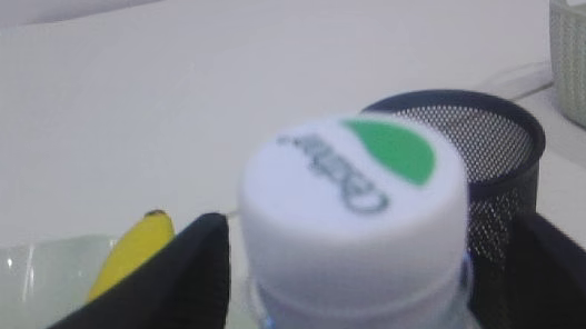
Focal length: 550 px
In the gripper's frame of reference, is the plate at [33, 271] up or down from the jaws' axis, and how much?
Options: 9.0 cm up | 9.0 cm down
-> 9.0 cm down
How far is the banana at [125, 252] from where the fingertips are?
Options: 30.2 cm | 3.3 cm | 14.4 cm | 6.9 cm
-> 14.4 cm
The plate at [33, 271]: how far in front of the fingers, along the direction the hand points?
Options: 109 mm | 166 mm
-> 109 mm
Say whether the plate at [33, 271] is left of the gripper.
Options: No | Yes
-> Yes
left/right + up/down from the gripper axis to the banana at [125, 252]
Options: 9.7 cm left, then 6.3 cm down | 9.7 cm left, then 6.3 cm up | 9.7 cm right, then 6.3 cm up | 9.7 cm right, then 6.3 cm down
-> 9.7 cm left, then 6.3 cm down
